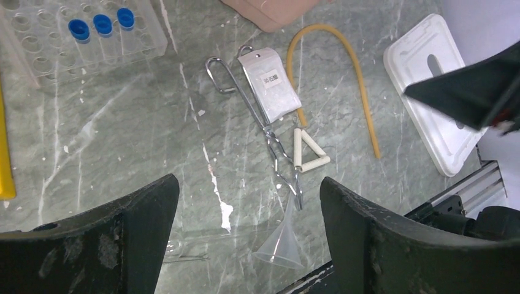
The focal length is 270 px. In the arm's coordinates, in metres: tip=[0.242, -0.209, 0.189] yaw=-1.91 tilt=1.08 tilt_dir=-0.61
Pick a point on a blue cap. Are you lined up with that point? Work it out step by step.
Blue cap: at (78, 27)
Going straight down, the gripper lands at: (185, 181)
Error right in the picture ≈ -0.104 m
Error up in the picture ≈ 0.116 m
Picture right, in the arm's axes = (cos(yaw), sin(yaw)) = (cos(-1.91), sin(-1.91)) = (-0.333, -0.943)
Picture up, in the arm's axes = (-sin(yaw), cos(yaw)) = (0.943, -0.333)
Move = error right × picture right + error up × picture up = -0.104 × (-0.333, -0.943) + 0.116 × (0.943, -0.333) = (0.144, 0.059) m
Goal = tip + move = (0.242, -0.209) + (0.144, 0.059) = (0.386, -0.150) m
Distance to move = √(0.144² + 0.059²) = 0.156 m
Lined up (within 0.02 m)? 0.156 ≥ 0.02, so no
